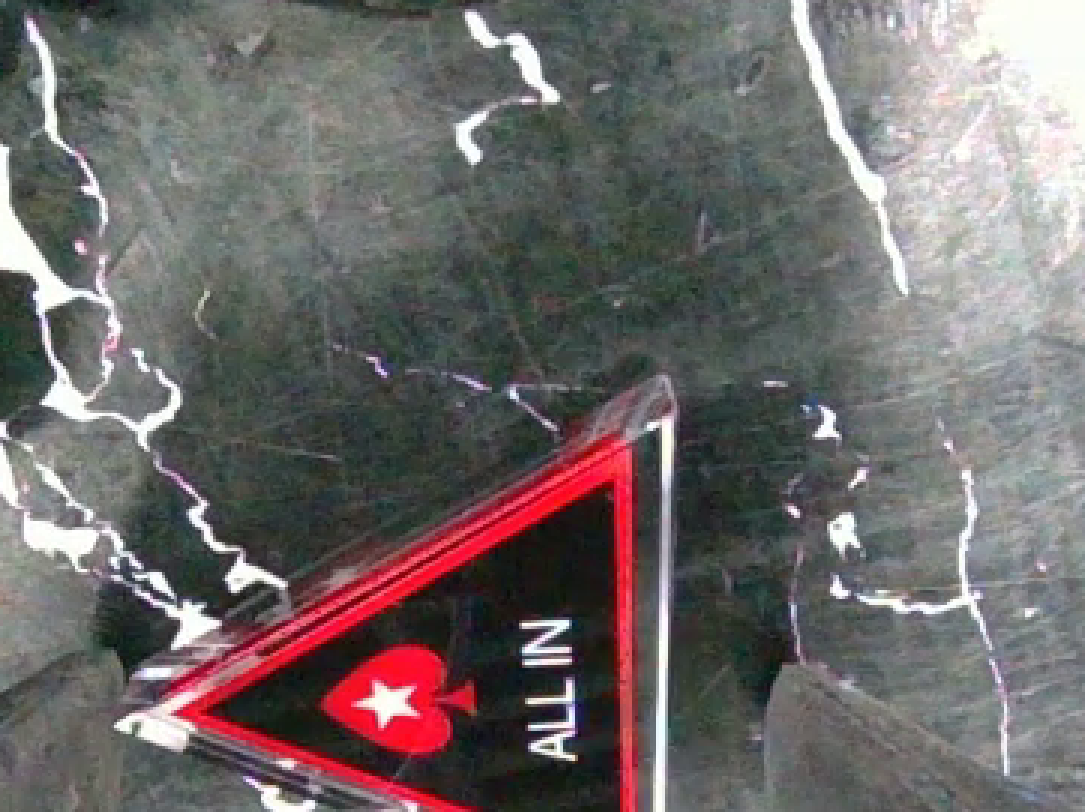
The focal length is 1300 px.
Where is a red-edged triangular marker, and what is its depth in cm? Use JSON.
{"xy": [442, 696], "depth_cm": 14.7}
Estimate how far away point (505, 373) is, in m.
0.130
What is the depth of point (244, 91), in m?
0.116
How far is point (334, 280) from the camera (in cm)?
12.6
